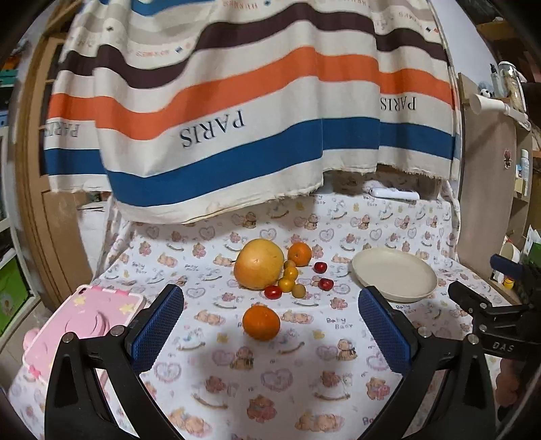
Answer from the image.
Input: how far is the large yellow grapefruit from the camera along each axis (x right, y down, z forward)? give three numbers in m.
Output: (-0.018, 0.061, 0.319)
